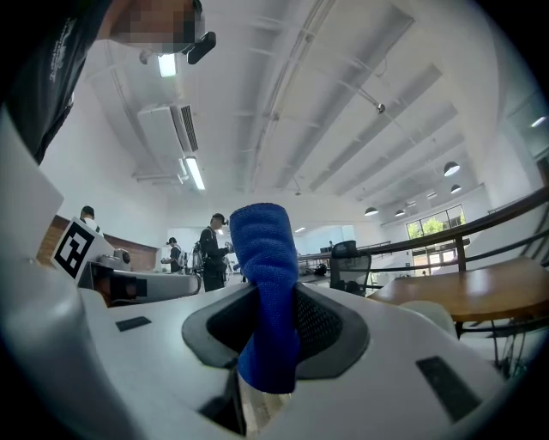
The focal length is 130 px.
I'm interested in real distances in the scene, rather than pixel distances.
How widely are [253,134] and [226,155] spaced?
98.9 cm

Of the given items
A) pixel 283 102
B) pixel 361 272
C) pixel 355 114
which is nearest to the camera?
pixel 361 272

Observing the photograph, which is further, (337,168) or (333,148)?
(337,168)

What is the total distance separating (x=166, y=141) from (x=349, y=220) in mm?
6527

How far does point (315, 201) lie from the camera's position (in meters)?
5.240

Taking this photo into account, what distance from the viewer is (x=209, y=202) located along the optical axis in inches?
160.57

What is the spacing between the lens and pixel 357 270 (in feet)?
3.522

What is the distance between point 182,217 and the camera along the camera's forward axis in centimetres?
371.7

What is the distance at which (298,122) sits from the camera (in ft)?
7.672

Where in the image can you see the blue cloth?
(268,293)

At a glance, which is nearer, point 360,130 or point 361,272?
point 361,272

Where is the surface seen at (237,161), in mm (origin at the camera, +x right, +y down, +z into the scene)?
(-1024, -1488, 3160)

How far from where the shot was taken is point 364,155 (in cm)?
327.3

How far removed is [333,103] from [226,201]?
3.980 m

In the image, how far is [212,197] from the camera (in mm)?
4134

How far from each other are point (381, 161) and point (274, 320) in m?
5.206

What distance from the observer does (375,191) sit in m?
4.632

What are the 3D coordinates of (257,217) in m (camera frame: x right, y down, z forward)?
(-0.016, -0.001, 0.108)
